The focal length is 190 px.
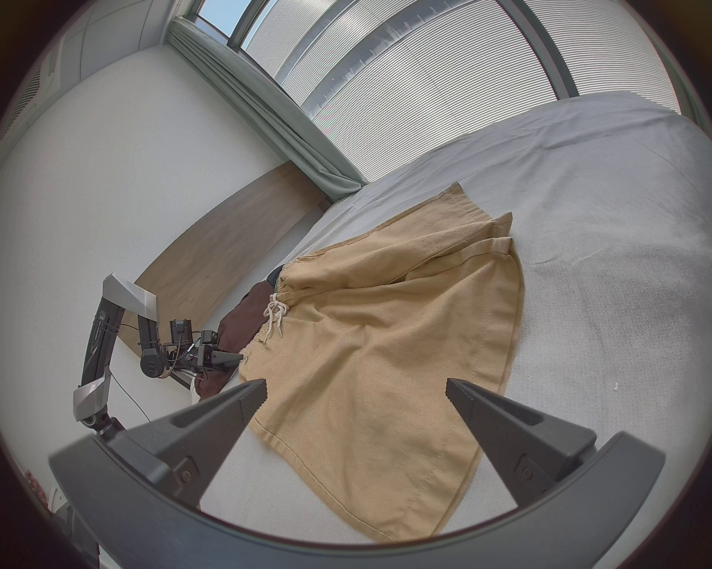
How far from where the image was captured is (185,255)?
754mm

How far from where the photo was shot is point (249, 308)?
0.51 metres

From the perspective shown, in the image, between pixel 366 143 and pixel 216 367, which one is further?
pixel 366 143

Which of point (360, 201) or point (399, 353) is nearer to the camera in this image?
point (399, 353)

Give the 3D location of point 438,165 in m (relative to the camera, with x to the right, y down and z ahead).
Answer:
(0.274, -0.389, 0.532)

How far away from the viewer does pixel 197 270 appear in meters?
0.79

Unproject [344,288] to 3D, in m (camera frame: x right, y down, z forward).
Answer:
(-0.015, 0.005, 0.282)

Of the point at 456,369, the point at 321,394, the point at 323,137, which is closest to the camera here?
the point at 456,369

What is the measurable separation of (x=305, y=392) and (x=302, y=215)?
122.4cm

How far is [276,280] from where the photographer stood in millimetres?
541

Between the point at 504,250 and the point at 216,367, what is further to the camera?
the point at 216,367

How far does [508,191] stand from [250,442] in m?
0.51

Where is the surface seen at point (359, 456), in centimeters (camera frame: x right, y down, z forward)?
(0.4, 12.8, 11.4)

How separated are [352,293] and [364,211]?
0.44 metres

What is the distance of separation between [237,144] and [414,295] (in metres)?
1.49

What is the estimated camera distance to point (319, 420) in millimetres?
166

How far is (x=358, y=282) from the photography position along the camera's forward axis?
25.3cm

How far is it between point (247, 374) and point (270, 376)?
3.10 inches

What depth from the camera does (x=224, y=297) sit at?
33.90 inches

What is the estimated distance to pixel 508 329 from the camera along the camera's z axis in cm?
11.0

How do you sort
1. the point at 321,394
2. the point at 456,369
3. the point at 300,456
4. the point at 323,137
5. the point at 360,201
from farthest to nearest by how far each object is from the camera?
the point at 323,137, the point at 360,201, the point at 321,394, the point at 300,456, the point at 456,369

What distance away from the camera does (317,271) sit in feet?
1.00

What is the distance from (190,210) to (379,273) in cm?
114.7
